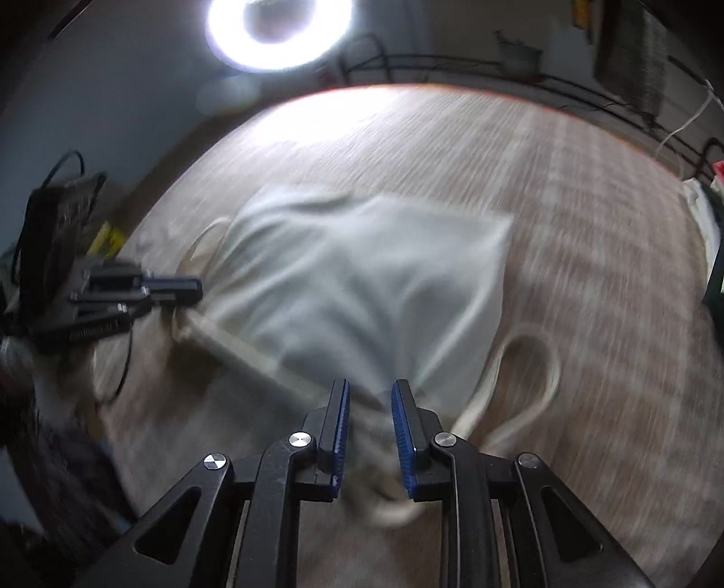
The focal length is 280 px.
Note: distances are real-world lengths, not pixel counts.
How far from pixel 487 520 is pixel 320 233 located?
0.175 metres

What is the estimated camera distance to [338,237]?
0.170 meters

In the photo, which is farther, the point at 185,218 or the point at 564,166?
the point at 185,218

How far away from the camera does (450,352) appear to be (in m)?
0.122

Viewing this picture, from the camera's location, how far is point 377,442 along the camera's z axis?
11.7 cm

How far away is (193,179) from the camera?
380 mm

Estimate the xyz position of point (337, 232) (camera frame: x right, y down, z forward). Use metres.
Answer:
(-0.016, -0.052, 0.173)

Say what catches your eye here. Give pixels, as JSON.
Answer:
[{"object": "ring light", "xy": [278, 27]}]

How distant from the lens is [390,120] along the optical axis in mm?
266

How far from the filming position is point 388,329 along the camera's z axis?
0.134 meters

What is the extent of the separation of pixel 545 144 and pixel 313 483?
0.324 metres

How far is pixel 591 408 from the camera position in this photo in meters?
0.103

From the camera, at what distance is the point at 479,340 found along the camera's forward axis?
0.123m

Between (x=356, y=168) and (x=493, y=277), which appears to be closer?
(x=493, y=277)

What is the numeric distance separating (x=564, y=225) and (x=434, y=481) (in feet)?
0.615

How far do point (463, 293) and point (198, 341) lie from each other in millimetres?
178

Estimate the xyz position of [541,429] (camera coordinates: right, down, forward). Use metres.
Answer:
(0.088, 0.056, 0.107)

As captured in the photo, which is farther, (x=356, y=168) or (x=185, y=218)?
(x=185, y=218)
